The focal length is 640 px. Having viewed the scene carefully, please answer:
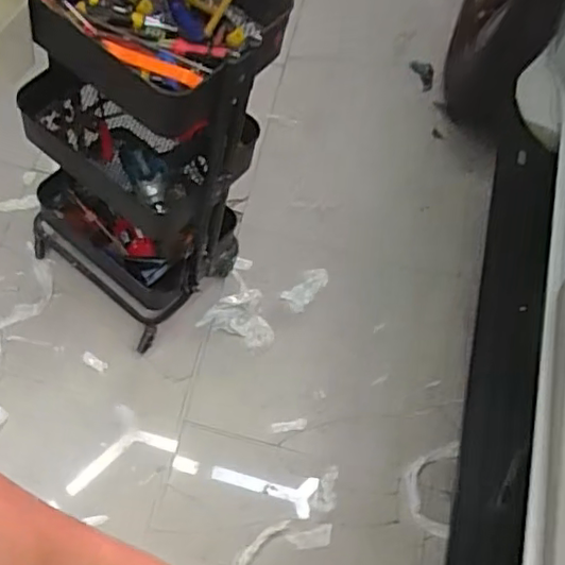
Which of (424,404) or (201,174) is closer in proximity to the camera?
(201,174)

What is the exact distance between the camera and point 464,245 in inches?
75.84

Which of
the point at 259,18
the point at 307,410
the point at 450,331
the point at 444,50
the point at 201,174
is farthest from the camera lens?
the point at 444,50

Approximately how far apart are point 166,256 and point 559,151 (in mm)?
933

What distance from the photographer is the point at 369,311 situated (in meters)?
1.780

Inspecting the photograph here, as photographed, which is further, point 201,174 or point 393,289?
point 393,289

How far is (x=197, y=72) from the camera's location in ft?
3.448

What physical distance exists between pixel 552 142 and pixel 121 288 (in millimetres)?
1053

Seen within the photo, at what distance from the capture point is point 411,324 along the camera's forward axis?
1776 millimetres

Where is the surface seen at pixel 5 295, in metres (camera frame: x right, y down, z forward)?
(-0.718, 0.028, 1.598)

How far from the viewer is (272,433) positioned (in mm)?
1574

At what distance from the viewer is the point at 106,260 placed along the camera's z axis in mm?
1521

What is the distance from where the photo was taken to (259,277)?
70.49 inches

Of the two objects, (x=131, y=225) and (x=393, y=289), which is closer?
(x=131, y=225)

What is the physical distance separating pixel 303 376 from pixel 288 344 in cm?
9.5

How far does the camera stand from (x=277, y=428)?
1.579 meters

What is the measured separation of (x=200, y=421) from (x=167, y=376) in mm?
139

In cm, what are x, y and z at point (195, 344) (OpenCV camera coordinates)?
(-22.3, 15.9, 163.7)

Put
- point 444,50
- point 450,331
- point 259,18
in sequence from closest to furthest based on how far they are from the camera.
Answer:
point 259,18 → point 450,331 → point 444,50

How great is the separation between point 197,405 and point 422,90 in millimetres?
1265

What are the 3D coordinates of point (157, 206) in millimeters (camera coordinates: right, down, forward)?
(-247, -145, 1280)

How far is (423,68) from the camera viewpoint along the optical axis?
87.70 inches

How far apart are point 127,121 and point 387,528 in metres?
1.091
